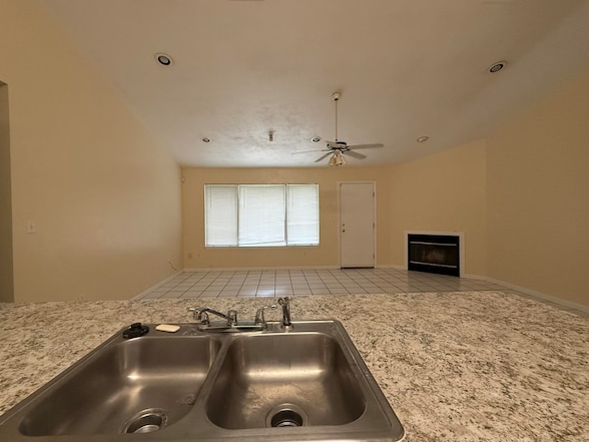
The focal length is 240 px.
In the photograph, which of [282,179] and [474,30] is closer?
[474,30]

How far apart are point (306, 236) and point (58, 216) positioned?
447 centimetres

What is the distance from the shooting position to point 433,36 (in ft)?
8.07

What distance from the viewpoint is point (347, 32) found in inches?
93.9

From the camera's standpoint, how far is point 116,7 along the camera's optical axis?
2091mm

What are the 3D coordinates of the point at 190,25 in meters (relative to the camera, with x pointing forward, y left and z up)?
(2.25, 1.00, 1.87)

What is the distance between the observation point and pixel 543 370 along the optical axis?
0.65 metres

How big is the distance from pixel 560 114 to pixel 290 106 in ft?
11.8

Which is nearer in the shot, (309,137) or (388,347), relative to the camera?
(388,347)

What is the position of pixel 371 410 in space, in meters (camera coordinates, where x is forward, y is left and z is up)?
(0.52, -0.16, -0.40)

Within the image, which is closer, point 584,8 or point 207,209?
point 584,8

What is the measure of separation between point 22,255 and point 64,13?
222 cm

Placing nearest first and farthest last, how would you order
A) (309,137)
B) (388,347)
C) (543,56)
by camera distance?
(388,347)
(543,56)
(309,137)

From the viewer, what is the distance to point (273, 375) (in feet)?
2.95

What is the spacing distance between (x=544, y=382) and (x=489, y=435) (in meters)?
0.29

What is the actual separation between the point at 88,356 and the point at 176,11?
8.99 feet

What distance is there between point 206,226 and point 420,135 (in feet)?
15.9

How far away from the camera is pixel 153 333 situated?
89 cm

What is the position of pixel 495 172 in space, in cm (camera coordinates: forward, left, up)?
(434, -351, 85)

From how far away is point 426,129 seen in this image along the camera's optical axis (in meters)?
4.18

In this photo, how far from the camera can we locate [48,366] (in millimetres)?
676

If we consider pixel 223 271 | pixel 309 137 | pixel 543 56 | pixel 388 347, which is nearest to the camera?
pixel 388 347

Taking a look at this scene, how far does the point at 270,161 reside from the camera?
535 centimetres
